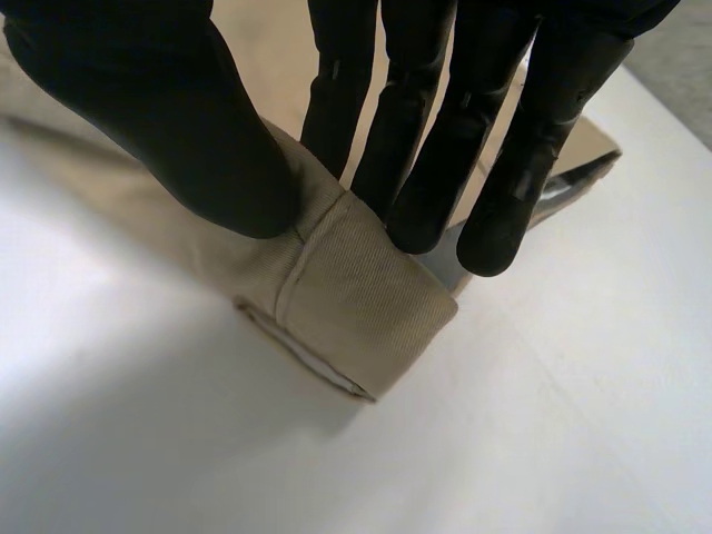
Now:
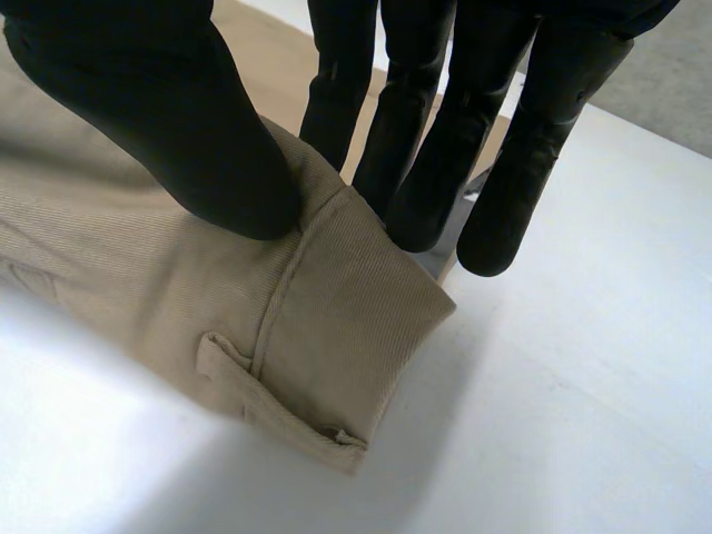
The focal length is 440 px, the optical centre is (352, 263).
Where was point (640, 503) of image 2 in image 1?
[580, 496]
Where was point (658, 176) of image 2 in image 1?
out of view
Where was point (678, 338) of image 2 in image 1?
[670, 381]
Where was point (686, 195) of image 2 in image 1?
out of view
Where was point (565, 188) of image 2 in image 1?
[625, 210]
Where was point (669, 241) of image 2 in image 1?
[702, 292]
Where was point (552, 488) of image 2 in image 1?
[515, 462]
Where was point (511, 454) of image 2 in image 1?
[492, 426]
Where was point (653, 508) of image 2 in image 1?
[589, 503]
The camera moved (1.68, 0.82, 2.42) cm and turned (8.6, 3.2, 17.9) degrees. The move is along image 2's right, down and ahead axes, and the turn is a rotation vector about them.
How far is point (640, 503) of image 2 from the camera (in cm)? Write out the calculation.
Same point in image 1: (580, 496)
Lens distortion: small
Corrected for the turn = (580, 496) rotated by (-8.6, -3.2, -17.9) degrees = (640, 492)
Parallax in y = 492 - 503 = -11 px
Pixels from centre = 492 - 263 = 229 px
Depth = (focal length * move down - pixels from centre * move ahead) / parallax = (440 * 0.82 - 229 * 2.42) / (-11) = (360.8 - 554.18) / (-11) = -193.38 / (-11) = 17.6 cm
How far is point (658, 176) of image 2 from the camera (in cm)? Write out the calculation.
Same point in image 1: out of view, so can't triangulate
Depth by eye: about 46.3 cm
